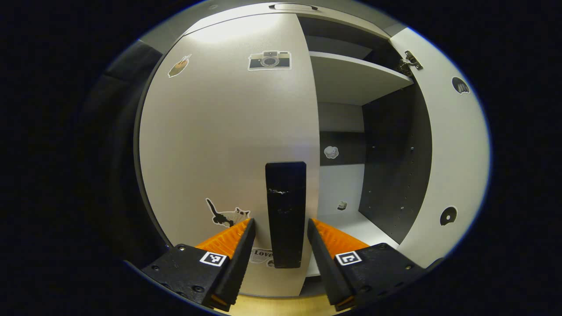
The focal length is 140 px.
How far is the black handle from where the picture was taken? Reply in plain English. Roughly 10.6 cm from the viewpoint.
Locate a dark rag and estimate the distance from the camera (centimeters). I can't answer that: there isn't a dark rag in the photo.
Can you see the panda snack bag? No.
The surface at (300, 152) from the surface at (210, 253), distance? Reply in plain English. Roughly 12.1 cm in a straight line.
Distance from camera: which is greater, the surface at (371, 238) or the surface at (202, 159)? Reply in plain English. The surface at (371, 238) is farther.
